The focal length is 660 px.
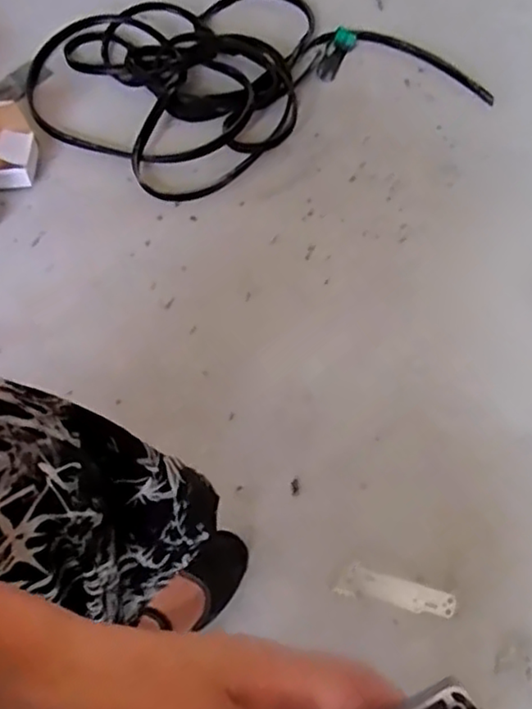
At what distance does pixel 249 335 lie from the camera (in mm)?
959

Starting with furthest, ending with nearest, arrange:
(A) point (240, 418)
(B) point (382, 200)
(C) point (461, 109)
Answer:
(C) point (461, 109) > (B) point (382, 200) > (A) point (240, 418)

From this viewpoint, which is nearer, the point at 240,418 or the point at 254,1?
the point at 240,418

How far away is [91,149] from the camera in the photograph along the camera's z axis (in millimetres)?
1161

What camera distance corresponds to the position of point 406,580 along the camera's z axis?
0.776 m

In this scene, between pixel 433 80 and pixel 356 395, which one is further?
pixel 433 80

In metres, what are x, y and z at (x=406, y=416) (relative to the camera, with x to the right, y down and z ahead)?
(0.194, 0.086, 0.909)

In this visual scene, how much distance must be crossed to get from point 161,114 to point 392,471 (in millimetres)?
740

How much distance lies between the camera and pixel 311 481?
84.4cm

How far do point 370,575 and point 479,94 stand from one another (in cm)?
96.9

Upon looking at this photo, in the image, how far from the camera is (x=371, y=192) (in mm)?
1121

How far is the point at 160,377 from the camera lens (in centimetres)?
92.1

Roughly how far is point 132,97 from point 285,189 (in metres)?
0.366

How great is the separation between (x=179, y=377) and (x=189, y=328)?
0.272ft

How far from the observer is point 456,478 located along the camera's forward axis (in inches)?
34.31

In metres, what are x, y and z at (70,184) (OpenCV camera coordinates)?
(-0.331, -0.287, 1.116)

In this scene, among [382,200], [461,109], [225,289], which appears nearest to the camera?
[225,289]

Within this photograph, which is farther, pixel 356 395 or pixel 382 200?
pixel 382 200

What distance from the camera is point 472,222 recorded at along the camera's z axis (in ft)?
3.577

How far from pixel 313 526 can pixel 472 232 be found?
56.8 cm

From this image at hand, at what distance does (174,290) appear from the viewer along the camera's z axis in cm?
100.1

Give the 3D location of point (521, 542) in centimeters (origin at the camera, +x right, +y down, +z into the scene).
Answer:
(32.1, 23.6, 82.2)

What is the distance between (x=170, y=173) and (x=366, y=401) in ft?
1.734
